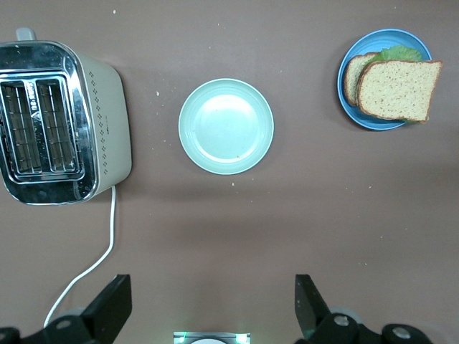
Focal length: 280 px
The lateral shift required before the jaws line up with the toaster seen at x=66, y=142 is 26.6 cm left.
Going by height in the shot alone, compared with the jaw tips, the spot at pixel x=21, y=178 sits higher.
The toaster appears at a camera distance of 46.0 cm.
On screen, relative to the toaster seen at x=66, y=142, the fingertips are lower.
